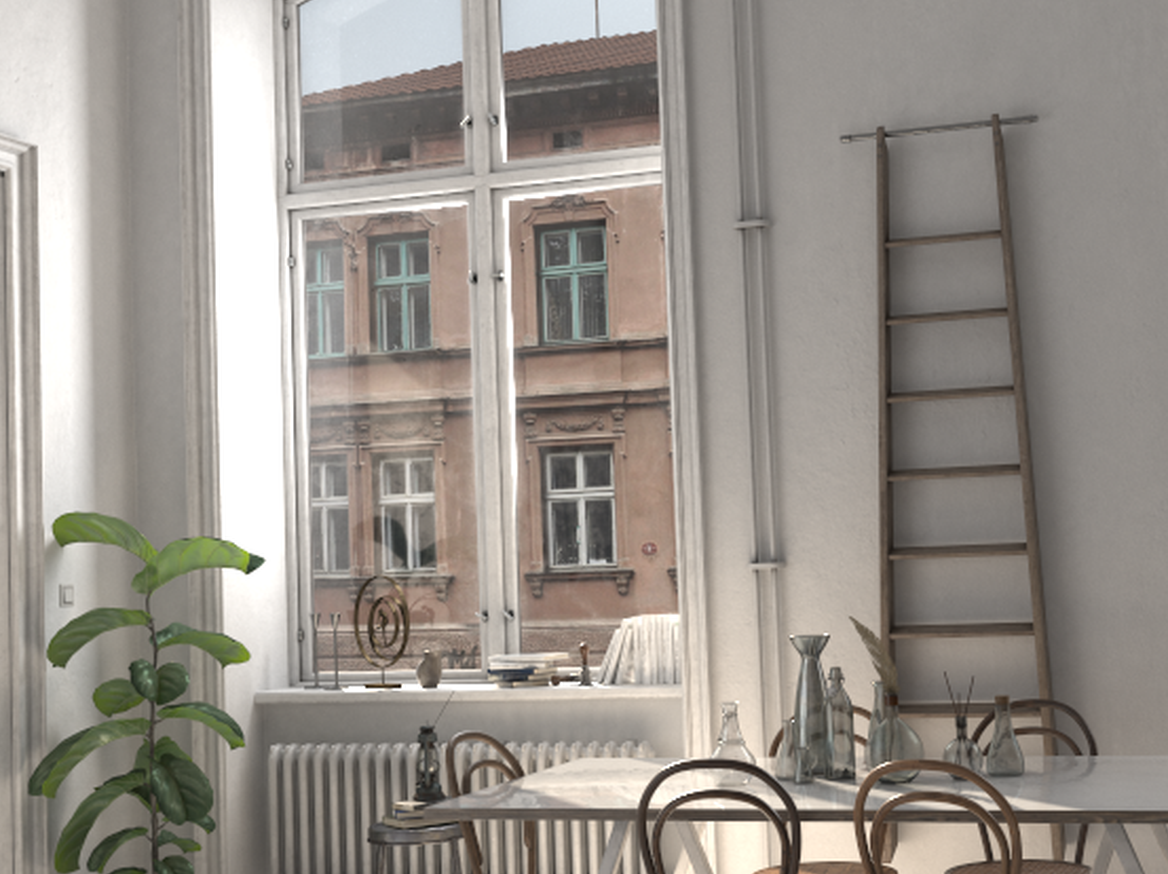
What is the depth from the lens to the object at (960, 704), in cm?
499.7
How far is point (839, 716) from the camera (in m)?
5.07
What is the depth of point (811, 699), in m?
5.19
